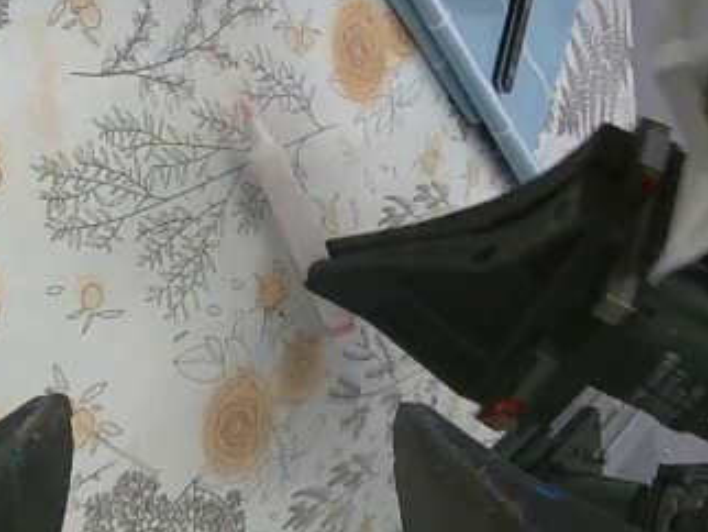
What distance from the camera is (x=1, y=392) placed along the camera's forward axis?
0.781 ft

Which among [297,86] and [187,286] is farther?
[297,86]

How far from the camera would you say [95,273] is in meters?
0.266

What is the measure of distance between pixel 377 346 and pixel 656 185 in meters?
0.164

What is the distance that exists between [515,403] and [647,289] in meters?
0.064

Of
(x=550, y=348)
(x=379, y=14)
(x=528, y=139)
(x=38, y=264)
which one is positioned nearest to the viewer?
(x=38, y=264)

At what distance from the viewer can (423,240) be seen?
317 millimetres

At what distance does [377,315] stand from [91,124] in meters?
0.132

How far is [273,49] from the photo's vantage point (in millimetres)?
336

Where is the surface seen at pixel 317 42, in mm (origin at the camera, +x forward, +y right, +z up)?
(360, -16, 91)

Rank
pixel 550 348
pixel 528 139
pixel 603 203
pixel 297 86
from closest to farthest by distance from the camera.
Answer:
pixel 603 203, pixel 550 348, pixel 297 86, pixel 528 139

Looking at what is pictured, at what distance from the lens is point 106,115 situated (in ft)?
0.881

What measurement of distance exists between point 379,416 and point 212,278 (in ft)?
0.442

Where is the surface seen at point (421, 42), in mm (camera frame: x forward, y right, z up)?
(421, 30, 105)

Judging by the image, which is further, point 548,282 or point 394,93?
point 394,93

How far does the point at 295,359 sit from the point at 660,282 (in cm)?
14.6

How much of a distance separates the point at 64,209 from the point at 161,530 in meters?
0.118

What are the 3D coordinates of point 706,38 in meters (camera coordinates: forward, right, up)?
(0.219, 0.083, 0.054)

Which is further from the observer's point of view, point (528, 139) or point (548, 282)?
point (528, 139)

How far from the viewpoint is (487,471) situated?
110mm

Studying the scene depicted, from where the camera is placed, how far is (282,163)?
343 millimetres

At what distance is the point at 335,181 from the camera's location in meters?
0.374

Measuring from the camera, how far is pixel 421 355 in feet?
1.104
